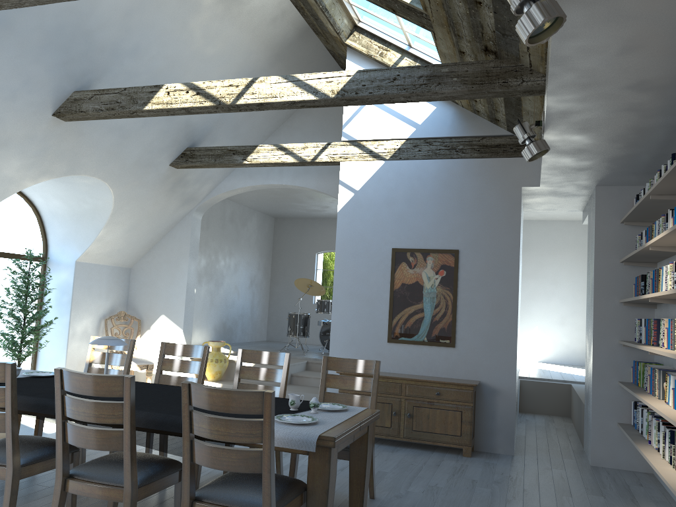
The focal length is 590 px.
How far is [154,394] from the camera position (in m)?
3.90

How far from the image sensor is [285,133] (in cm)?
853

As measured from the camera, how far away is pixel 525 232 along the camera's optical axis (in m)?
12.3

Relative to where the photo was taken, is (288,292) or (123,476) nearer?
(123,476)

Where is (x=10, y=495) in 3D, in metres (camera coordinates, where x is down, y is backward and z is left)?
(1.27, -3.07, 1.72)

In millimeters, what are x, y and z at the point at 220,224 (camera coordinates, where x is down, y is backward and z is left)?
(-573, -11682, 2351)

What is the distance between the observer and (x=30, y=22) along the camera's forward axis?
15.8 feet

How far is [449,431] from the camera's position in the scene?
5.82 metres

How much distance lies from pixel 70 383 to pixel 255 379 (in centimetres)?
199

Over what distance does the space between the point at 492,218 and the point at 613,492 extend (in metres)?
2.81

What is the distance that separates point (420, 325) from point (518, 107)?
8.10 ft

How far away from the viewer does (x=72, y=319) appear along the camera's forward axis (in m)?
7.97

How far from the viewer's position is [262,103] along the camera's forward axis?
5.05 m

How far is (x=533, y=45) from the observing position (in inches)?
102

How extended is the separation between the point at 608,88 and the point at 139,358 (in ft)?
23.2

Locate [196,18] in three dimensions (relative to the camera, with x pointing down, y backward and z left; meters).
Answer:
(-2.37, -5.92, 1.43)

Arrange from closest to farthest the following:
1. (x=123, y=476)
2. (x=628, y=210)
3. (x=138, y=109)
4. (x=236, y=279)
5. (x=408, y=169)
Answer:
(x=123, y=476)
(x=138, y=109)
(x=628, y=210)
(x=408, y=169)
(x=236, y=279)

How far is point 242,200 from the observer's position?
1194 centimetres

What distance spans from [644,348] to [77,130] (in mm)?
5681

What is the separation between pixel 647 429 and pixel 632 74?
3095 mm

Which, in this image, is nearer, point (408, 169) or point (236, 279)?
point (408, 169)

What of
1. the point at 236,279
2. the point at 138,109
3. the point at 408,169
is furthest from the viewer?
the point at 236,279

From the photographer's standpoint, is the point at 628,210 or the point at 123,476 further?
the point at 628,210
